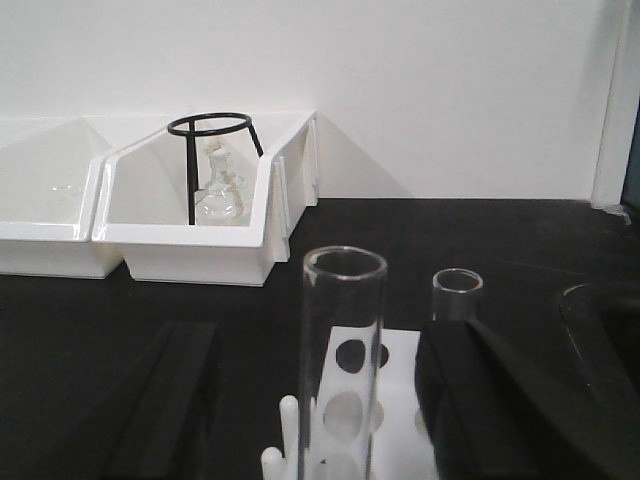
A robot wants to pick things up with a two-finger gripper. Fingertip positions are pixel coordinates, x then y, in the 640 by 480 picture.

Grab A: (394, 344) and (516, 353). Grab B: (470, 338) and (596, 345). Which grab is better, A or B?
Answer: A

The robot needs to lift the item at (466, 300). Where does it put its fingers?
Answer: [[396, 346], [513, 361]]

